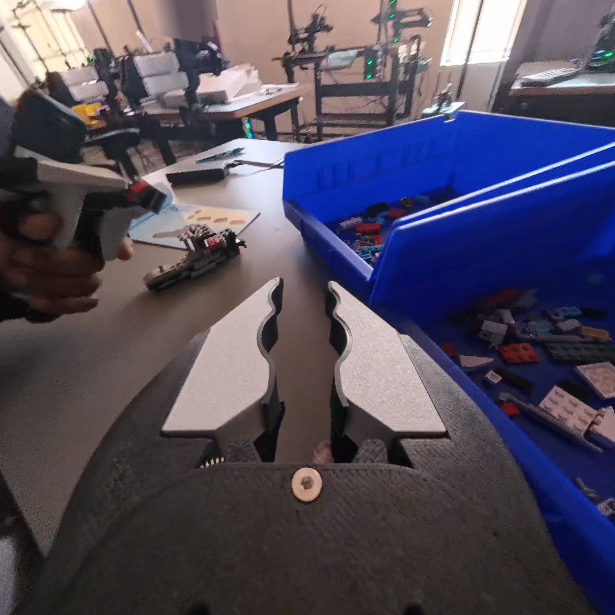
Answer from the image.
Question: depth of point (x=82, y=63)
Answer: Roughly 433.0 cm.

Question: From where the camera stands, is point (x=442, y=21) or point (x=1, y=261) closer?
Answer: Point (x=1, y=261).

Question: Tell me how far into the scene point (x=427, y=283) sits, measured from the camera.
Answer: Roughly 20.1 cm.

